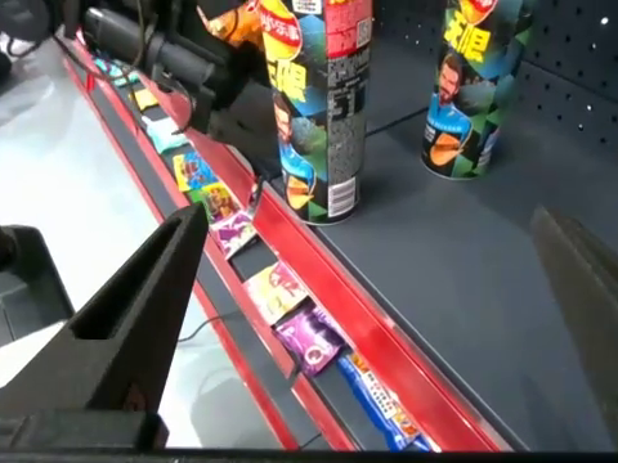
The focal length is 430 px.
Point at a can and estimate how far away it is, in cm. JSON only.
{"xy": [314, 30], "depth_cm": 22.4}
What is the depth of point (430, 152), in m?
0.39
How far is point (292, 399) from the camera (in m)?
1.05
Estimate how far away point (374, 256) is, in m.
0.33
